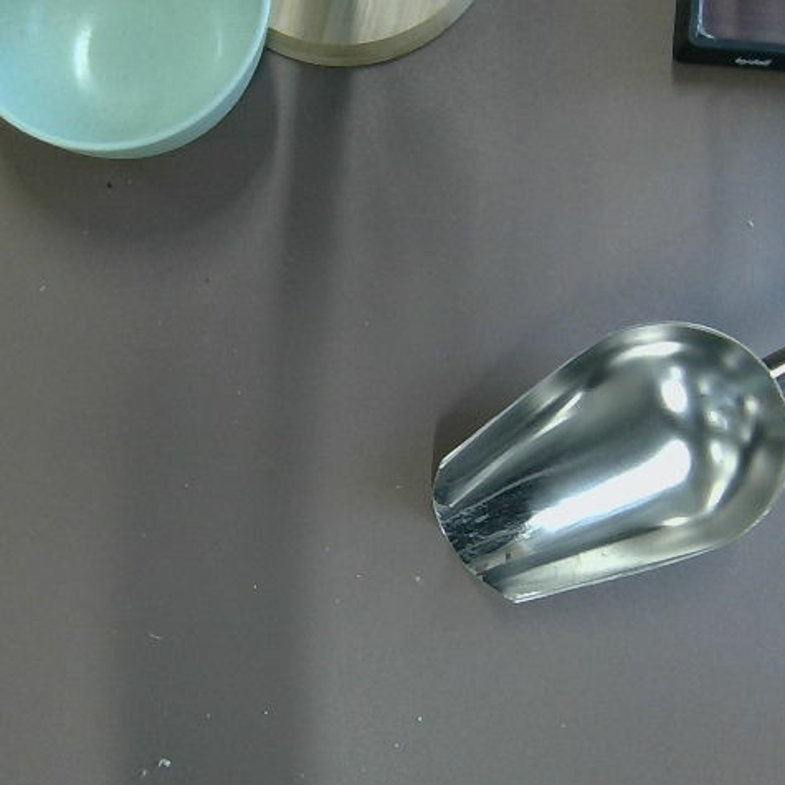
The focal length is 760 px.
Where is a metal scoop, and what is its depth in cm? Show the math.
Pixel: (615, 460)
Endpoints: (629, 327), (694, 556)
Size in the image = √((694 - 629)² + (556 - 327)²) = 238 px
True size ≈ 9.9 cm
Depth = focal length × true size / size in the image = 760 × 9.9 / 238 = 31.6 cm
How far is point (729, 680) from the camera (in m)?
0.345
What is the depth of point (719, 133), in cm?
35.6
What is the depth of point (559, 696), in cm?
34.7
